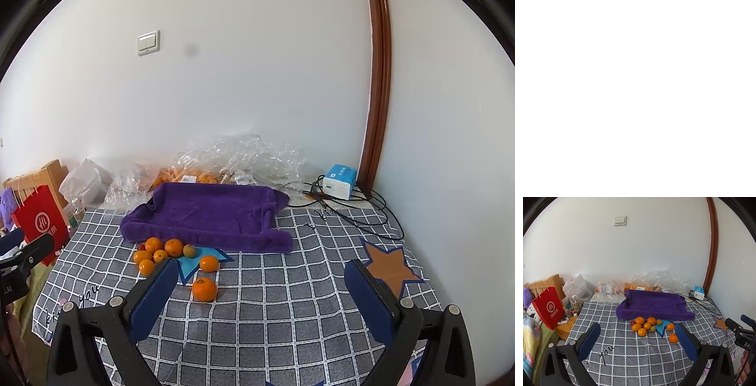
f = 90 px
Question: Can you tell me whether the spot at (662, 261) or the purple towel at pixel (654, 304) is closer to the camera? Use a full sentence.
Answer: Between the purple towel at pixel (654, 304) and the spot at (662, 261), the nearer to the camera turns out to be the purple towel at pixel (654, 304).

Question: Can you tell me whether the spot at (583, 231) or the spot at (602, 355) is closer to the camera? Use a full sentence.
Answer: Between the spot at (602, 355) and the spot at (583, 231), the nearer to the camera turns out to be the spot at (602, 355).

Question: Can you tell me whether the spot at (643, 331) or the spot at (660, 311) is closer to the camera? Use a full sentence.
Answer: Between the spot at (660, 311) and the spot at (643, 331), the nearer to the camera turns out to be the spot at (643, 331).

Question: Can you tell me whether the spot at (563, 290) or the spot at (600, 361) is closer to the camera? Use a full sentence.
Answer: Between the spot at (600, 361) and the spot at (563, 290), the nearer to the camera turns out to be the spot at (600, 361).

